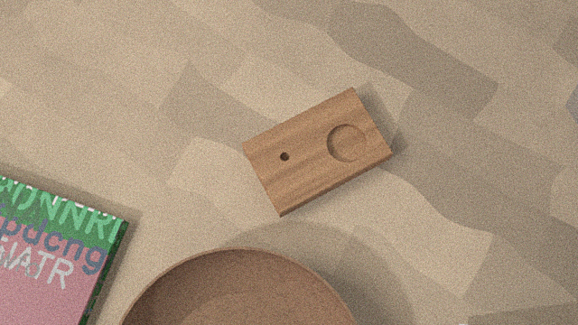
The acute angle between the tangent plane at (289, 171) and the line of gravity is 90 deg.
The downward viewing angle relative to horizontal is 75 deg.
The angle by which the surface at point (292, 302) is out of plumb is 54 deg.
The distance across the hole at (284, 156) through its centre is 0.5 centimetres.
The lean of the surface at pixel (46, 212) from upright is 90 deg.
